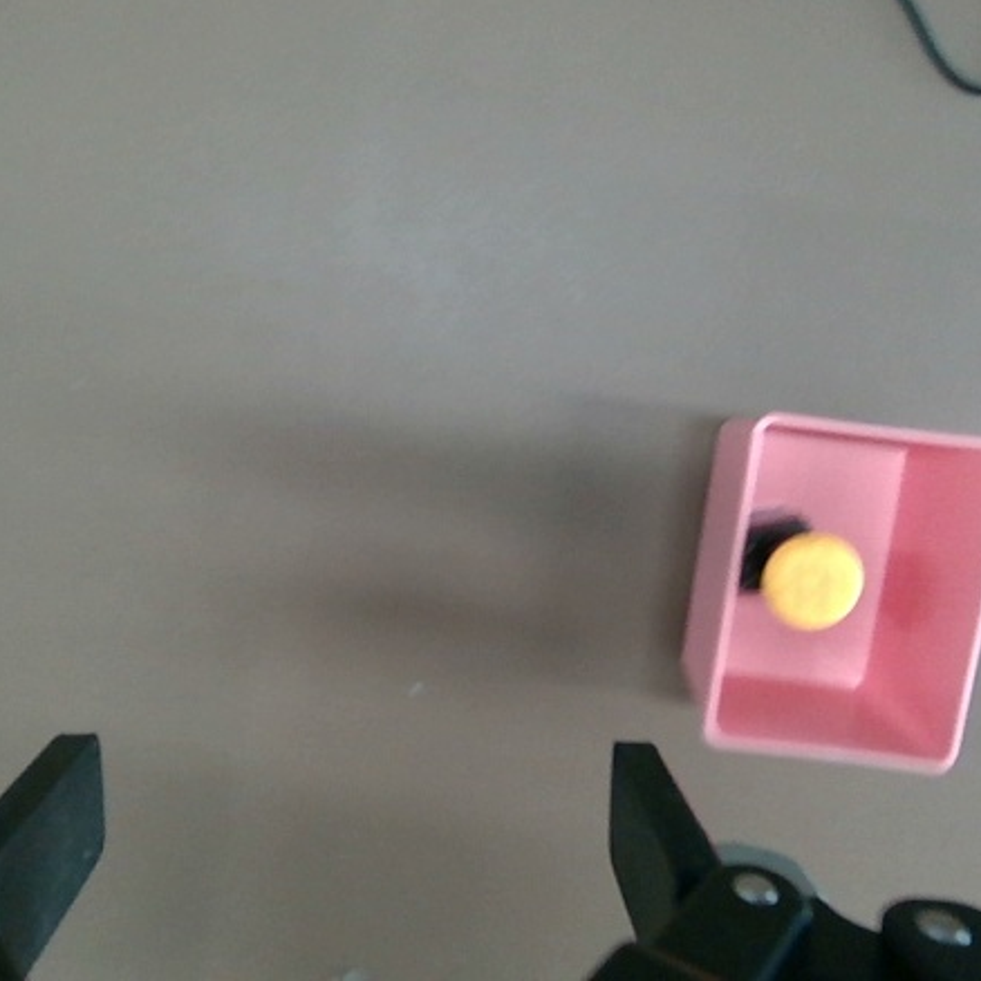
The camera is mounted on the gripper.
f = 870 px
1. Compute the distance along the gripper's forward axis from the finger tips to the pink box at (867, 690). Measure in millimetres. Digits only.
258
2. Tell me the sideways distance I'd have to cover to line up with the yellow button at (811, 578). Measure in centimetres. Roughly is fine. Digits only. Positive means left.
-17
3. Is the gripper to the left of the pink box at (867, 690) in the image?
Yes
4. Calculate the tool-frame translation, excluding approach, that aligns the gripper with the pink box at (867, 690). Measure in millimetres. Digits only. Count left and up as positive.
(-237, -94)
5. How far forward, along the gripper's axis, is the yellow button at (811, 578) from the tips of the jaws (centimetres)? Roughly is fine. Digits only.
19
